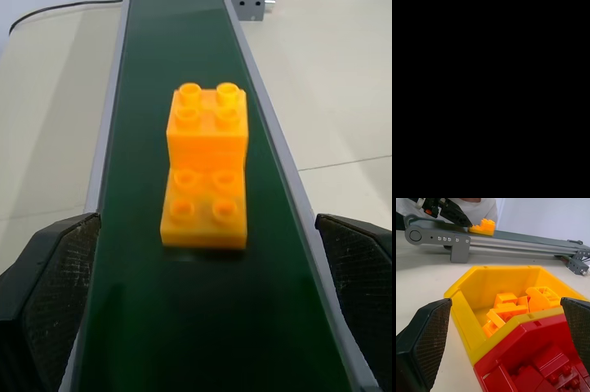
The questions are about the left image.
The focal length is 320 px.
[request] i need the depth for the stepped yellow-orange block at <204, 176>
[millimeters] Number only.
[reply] 116
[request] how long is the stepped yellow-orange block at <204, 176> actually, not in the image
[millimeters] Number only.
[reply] 61
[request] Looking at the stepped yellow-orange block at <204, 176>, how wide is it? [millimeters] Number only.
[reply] 27
